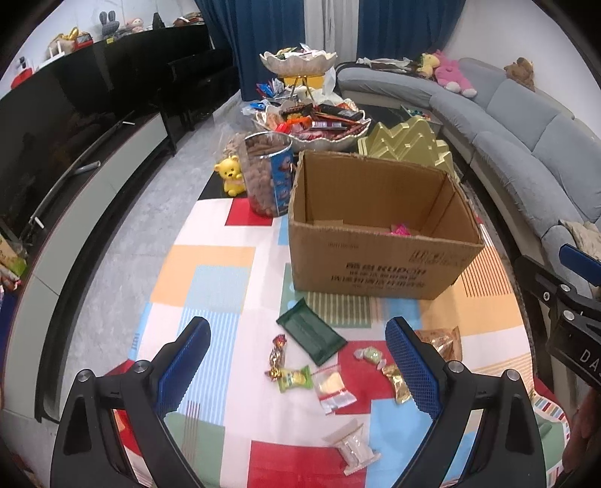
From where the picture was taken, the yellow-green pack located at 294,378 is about 26.3 centimeters away.
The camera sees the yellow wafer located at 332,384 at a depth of 26.0 centimeters.
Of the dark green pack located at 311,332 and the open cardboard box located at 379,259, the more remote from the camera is the dark green pack.
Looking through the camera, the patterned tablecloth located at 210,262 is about 39.1 centimeters away.
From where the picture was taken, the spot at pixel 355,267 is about 27.2 centimeters away.
